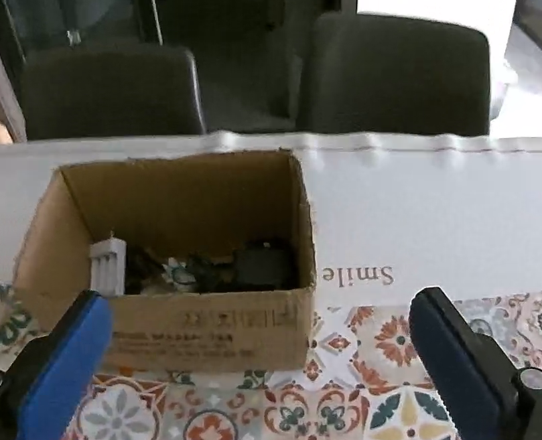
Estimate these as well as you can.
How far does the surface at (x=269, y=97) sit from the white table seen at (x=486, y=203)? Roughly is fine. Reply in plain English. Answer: Looks like 144 centimeters.
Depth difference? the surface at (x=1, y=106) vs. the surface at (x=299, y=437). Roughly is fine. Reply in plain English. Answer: 121 centimeters more distance.
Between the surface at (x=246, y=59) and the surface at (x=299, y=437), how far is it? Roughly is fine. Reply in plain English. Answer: 223 centimeters or so.
